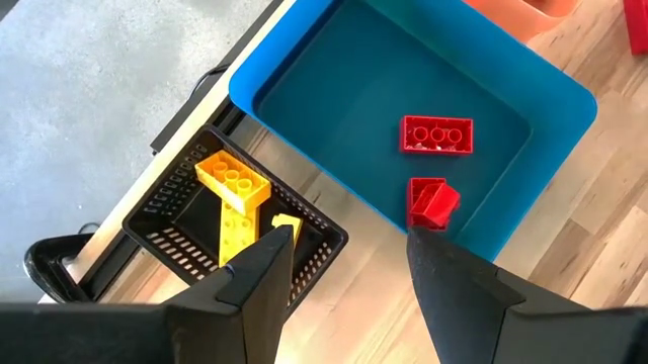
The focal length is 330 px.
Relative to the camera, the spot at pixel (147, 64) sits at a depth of 123 cm.
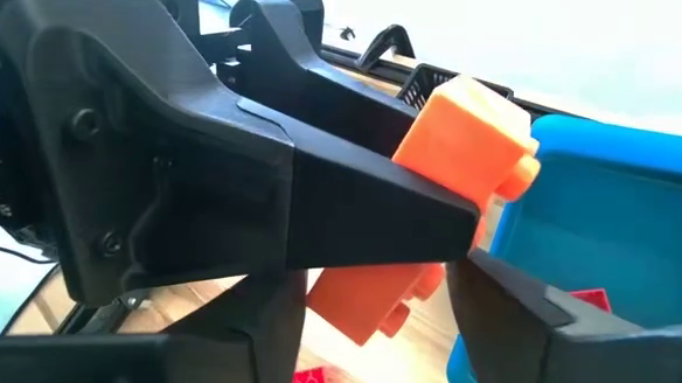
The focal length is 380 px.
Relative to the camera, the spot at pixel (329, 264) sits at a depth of 9 cm.
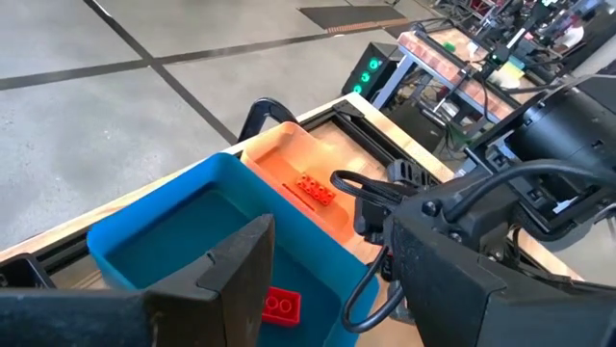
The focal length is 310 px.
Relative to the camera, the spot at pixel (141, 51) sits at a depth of 207 cm.
